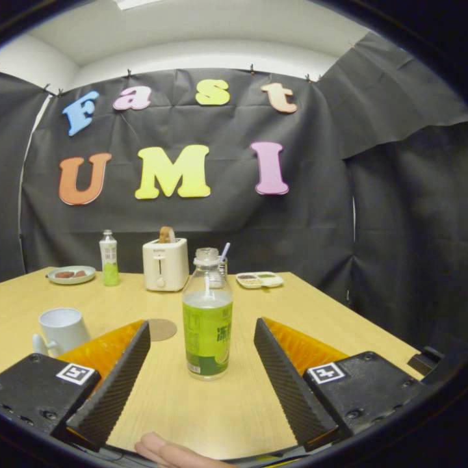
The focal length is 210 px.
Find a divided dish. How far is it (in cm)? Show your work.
Location: (259, 279)
Edge pixels: (236, 281), (282, 279)
Apparent size = √((282 − 236)² + (281 − 279)²) = 46 px
Real size ≈ 15.8 cm
Distance = focal length × real size / apparent size = 210 × 15.8 / 46 = 72.1 cm
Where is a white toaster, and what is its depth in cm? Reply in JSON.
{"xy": [166, 263], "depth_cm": 62.8}
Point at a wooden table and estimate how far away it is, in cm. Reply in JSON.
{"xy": [335, 318], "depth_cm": 36.2}
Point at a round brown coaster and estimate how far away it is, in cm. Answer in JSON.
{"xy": [162, 329], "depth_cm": 37.8}
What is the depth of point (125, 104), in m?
0.890
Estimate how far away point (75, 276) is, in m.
0.681
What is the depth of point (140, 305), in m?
0.504
